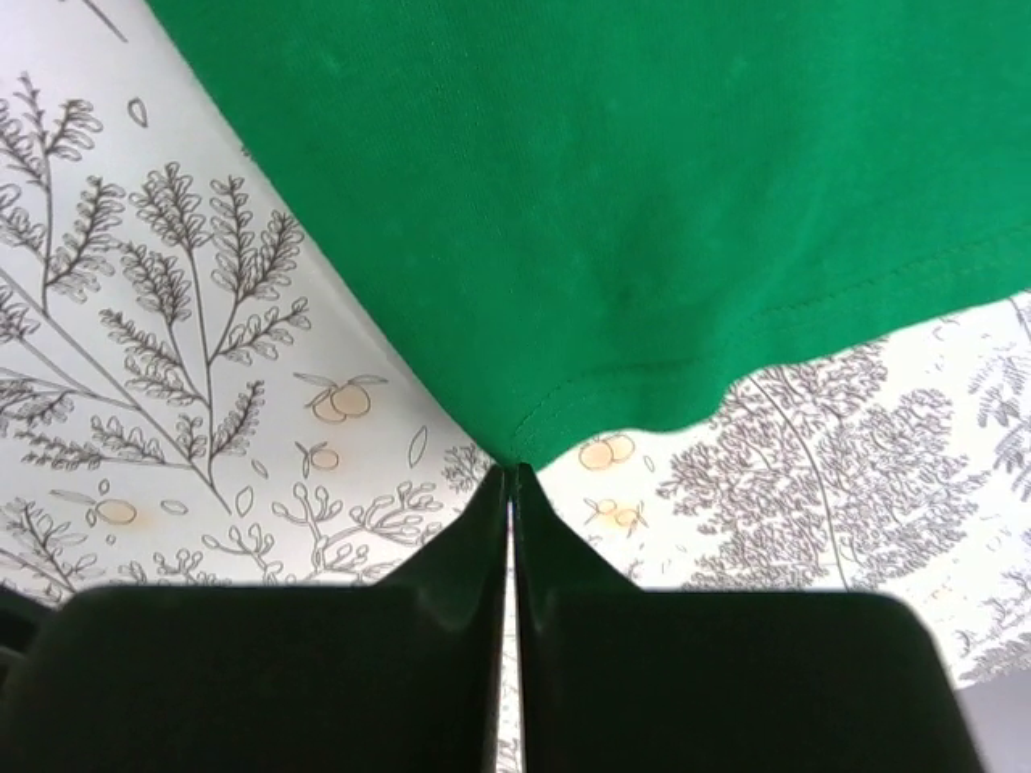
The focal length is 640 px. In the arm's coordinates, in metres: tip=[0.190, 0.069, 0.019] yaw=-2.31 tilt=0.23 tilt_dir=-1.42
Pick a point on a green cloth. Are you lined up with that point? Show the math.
Green cloth: at (596, 208)
Going straight down, the gripper lands at: (503, 441)
Error right in the picture ≈ 0.019 m
Error up in the picture ≈ 0.059 m
Picture right, in the arm's axes = (cos(yaw), sin(yaw)) = (cos(-2.31), sin(-2.31)) = (-0.674, -0.739)
Picture up, in the arm's axes = (-sin(yaw), cos(yaw)) = (0.739, -0.674)
Move = error right * picture right + error up * picture up = 0.019 * (-0.674, -0.739) + 0.059 * (0.739, -0.674) = (0.031, -0.054) m
New position = tip + move = (0.190, 0.069) + (0.031, -0.054) = (0.221, 0.015) m
Length of the move = sqrt(0.031^2 + (-0.054)^2) = 0.062 m
Lined up (within 0.02 m)? 0.062 >= 0.02, so no
